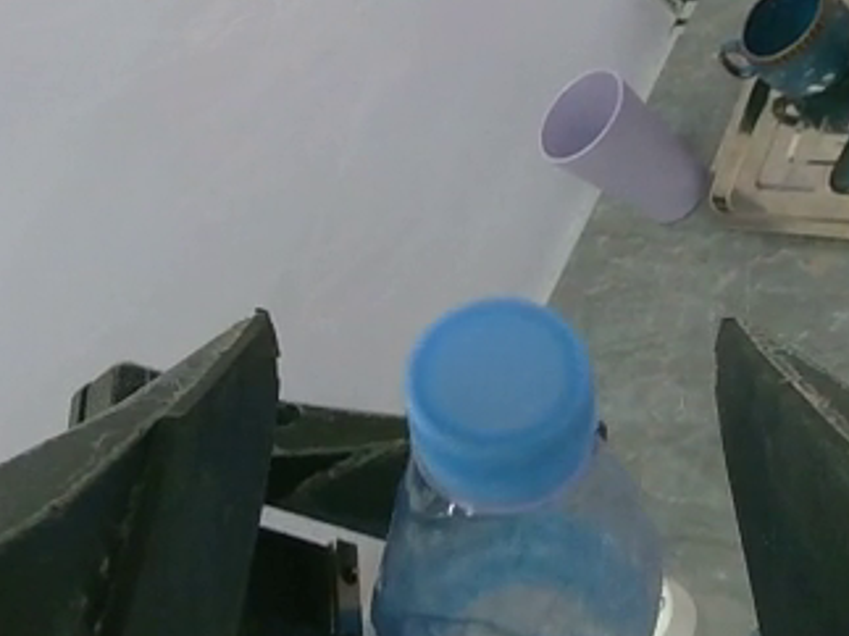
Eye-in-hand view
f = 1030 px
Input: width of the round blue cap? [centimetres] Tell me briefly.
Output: Something like 3.0 cm.
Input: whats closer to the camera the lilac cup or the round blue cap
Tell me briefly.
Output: The round blue cap, I think.
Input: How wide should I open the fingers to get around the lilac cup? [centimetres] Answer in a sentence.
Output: I'd say 7.3 cm.
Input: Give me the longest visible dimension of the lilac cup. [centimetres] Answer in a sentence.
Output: It measures roughly 14.4 cm.
